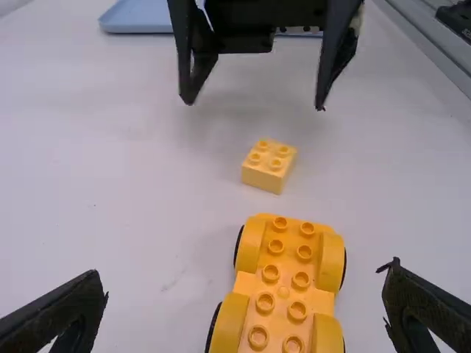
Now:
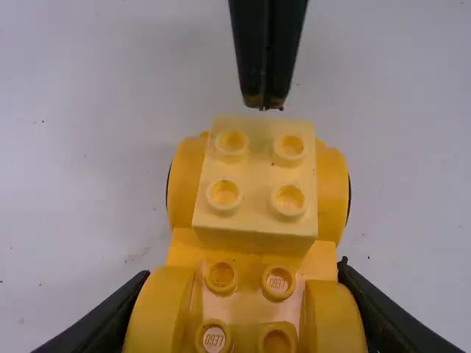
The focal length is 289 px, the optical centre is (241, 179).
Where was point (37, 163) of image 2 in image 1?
[96, 238]
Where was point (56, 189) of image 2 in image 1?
[110, 254]
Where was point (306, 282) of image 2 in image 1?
moved
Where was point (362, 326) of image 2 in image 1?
on the gripper
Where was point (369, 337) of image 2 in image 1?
on the gripper
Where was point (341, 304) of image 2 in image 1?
on the gripper
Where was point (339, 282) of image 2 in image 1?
on the gripper
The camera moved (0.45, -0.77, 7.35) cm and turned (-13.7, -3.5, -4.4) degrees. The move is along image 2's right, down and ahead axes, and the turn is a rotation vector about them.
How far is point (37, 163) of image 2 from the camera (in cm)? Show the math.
Match in image 1: (96, 238)
Lens distortion: small
With the camera's turn undone = (96, 238) rotated by (13.7, 3.5, 4.4) degrees = (118, 157)
Parallax in x = 118 - 37 = 81 px
Pixels from centre = 118 - 241 = -123 px
Depth = (focal length * move right - pixels from centre * move ahead) / parallax = (289 * 0.45 - (-123) * 7.35) / 81 = (130.05 - (-904.05)) / 81 = 1034.1 / 81 = 12.8 cm
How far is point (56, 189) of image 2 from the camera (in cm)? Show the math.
Match in image 1: (110, 254)
Lens distortion: small
With the camera's turn undone = (110, 254) rotated by (13.7, 3.5, 4.4) degrees = (132, 173)
Parallax in x = 132 - 56 = 76 px
Pixels from centre = 132 - 241 = -109 px
Depth = (focal length * move right - pixels from centre * move ahead) / parallax = (289 * 0.45 - (-109) * 7.35) / 76 = (130.05 - (-801.15)) / 76 = 931.2 / 76 = 12.3 cm
